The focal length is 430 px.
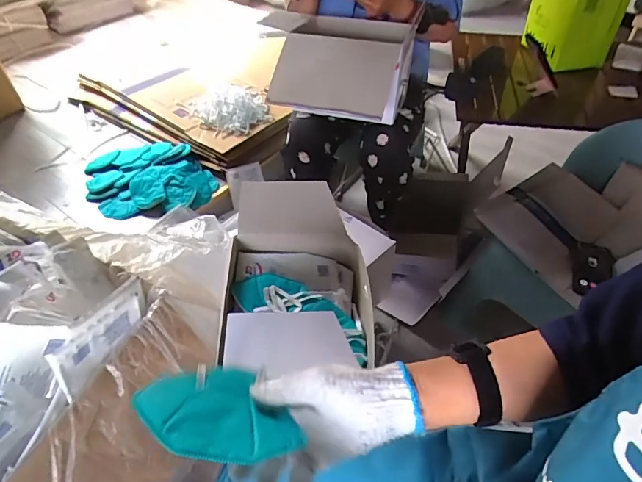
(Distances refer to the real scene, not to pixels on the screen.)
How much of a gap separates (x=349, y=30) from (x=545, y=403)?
43.10 inches

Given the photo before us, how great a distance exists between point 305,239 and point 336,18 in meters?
0.742

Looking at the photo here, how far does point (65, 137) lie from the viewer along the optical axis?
5.668ft

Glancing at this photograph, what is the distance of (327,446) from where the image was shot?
0.402m

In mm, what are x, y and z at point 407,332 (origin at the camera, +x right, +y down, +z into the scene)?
(255, 270, 1270)

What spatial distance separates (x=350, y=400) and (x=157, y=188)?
1.222 m

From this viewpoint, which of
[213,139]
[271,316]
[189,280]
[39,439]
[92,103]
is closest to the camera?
[39,439]

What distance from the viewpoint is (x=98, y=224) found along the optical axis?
4.684 feet

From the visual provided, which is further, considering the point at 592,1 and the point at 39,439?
the point at 592,1

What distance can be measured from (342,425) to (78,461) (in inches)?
13.14

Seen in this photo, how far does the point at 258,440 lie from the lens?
346mm

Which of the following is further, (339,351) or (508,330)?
(508,330)

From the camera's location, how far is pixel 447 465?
466 mm

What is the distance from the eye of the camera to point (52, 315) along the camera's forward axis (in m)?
0.512

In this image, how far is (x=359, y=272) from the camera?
738 mm

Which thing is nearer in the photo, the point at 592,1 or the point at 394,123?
the point at 394,123

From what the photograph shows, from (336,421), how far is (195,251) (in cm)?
44.0

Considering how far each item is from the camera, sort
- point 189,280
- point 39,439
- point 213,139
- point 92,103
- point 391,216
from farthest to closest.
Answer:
point 92,103 > point 213,139 > point 391,216 > point 189,280 > point 39,439

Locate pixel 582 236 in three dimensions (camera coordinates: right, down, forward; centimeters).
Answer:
(62.5, -1.0, 103.1)

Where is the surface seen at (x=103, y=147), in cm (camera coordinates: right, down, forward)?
(-90.8, -39.2, 180.2)

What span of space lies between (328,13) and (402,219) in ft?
2.019

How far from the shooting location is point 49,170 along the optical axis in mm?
1597

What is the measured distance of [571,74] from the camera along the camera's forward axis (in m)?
1.466
